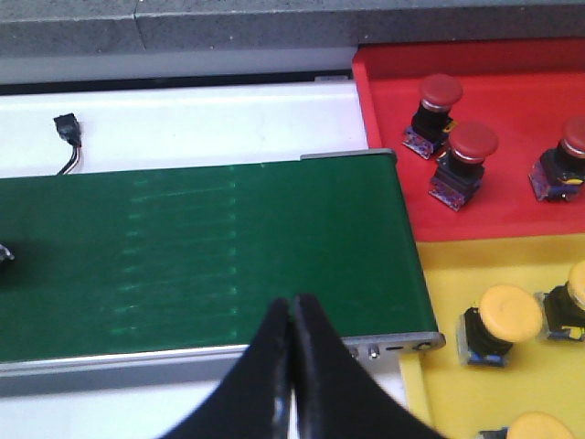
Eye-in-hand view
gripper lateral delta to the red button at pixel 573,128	0.22 m right
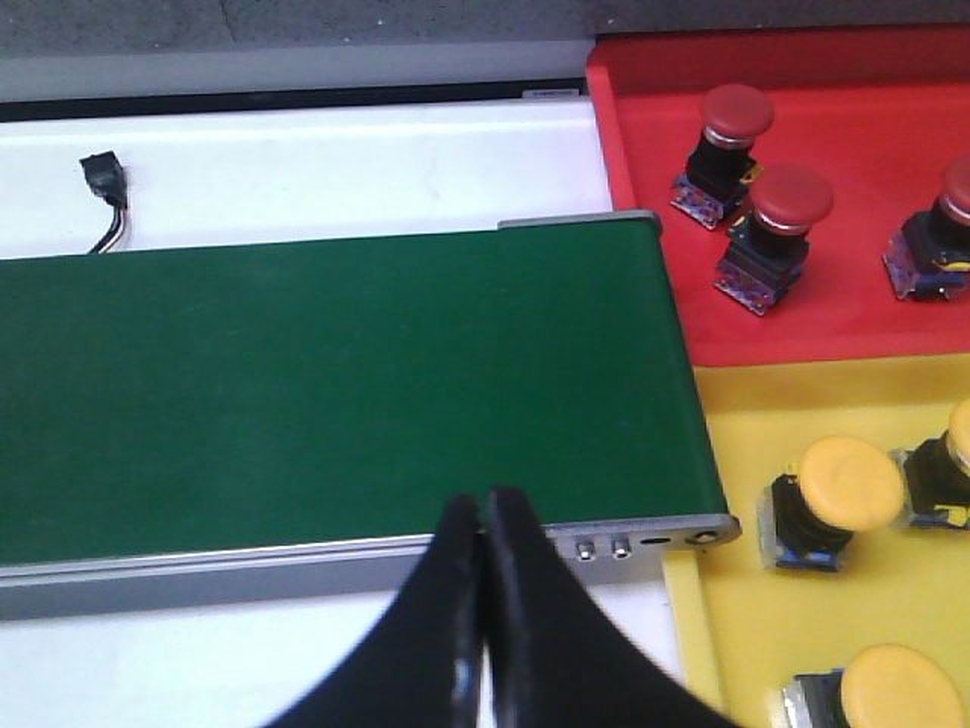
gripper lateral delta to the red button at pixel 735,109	0.13 m right
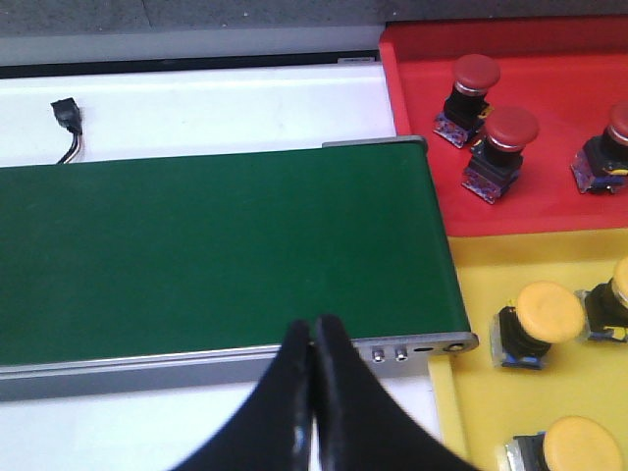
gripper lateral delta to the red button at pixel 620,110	0.22 m right
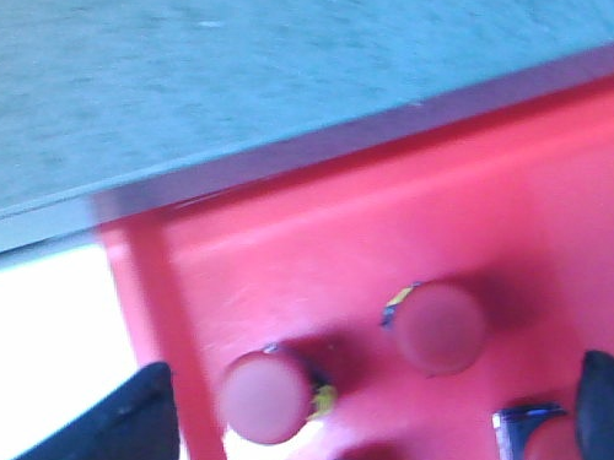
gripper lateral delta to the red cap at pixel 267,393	0.05 m left
